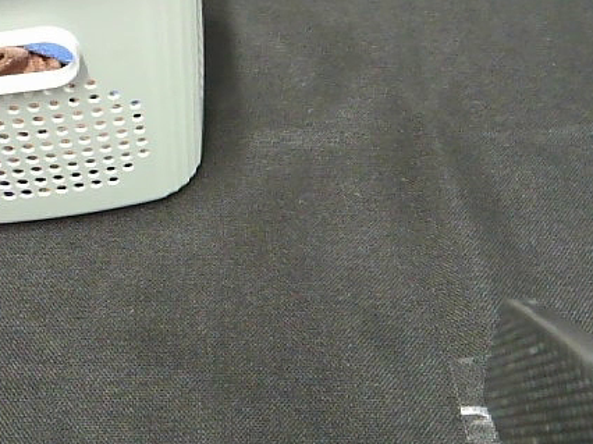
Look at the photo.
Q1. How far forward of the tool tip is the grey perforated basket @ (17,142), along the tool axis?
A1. 0.253 m more.

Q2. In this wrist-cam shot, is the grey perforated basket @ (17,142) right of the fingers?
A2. No.

